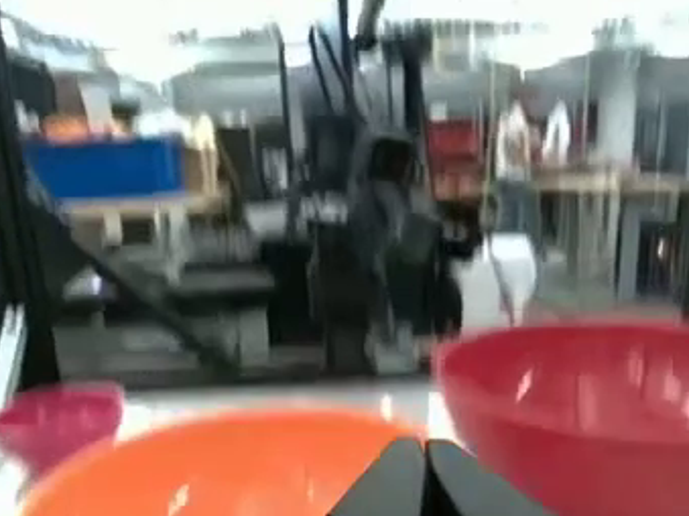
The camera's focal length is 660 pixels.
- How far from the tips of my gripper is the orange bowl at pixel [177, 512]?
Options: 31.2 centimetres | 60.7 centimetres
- 31.2 centimetres
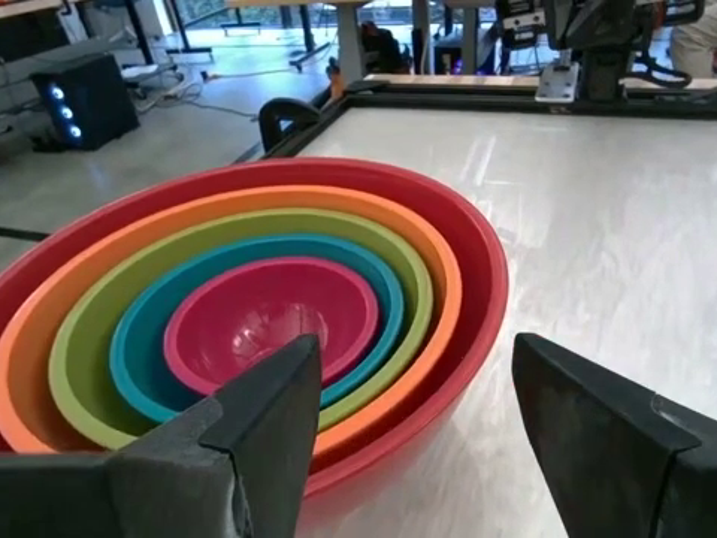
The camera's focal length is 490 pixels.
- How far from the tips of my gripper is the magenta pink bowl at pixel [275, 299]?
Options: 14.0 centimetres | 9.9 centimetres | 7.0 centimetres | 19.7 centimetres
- 19.7 centimetres
